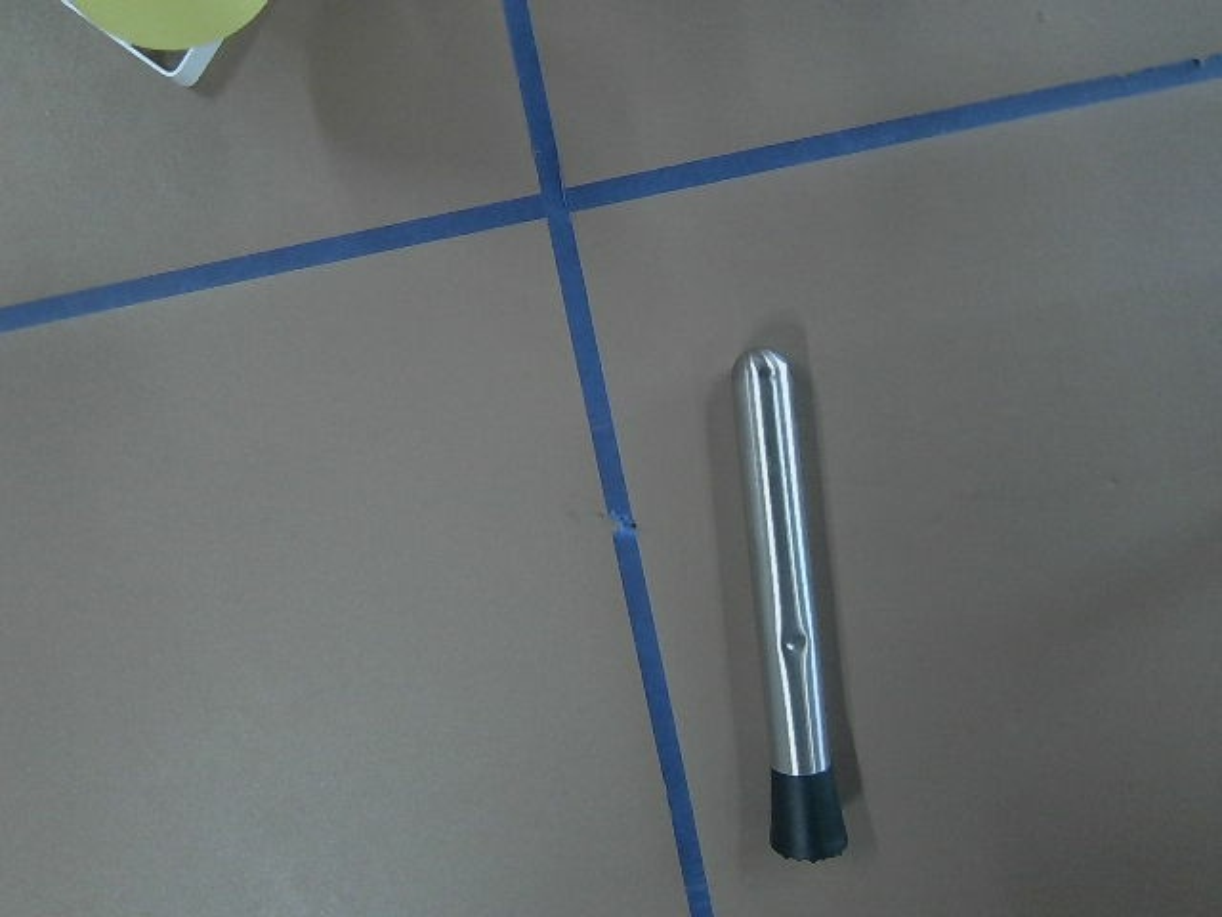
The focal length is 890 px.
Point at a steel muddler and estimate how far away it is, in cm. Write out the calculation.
Position in the image: (787, 602)
Edges: (770, 351), (810, 859)
Apparent size = sqrt((810 - 770)**2 + (859 - 351)**2) = 510 px
Real size ~ 21.2 cm
Depth = focal length * real size / apparent size = 890 * 21.2 / 510 = 37.0 cm
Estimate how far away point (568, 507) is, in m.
0.375
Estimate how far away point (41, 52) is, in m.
0.354
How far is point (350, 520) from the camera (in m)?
0.375
